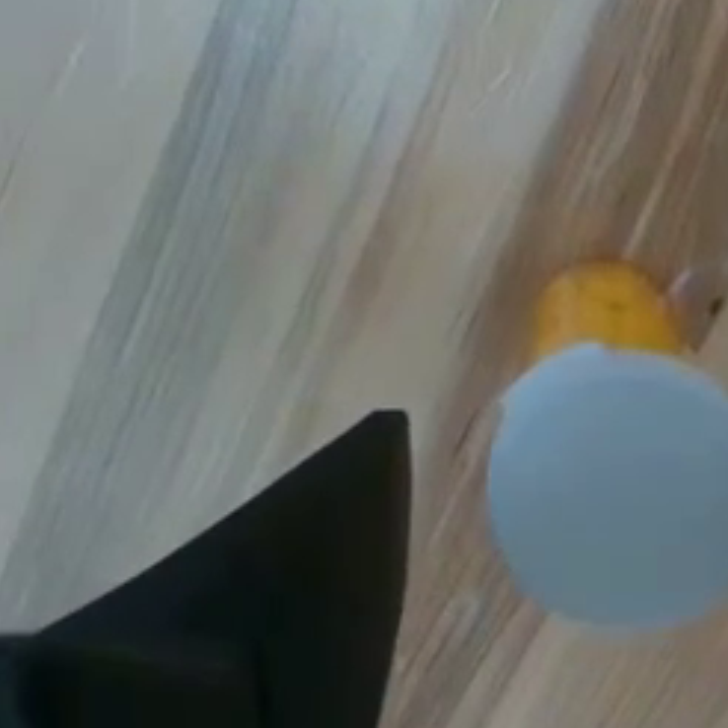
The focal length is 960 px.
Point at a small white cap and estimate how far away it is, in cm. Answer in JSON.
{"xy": [628, 477], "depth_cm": 8.9}
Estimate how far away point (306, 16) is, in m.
0.142
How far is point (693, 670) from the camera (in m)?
0.160
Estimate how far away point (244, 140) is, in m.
0.147
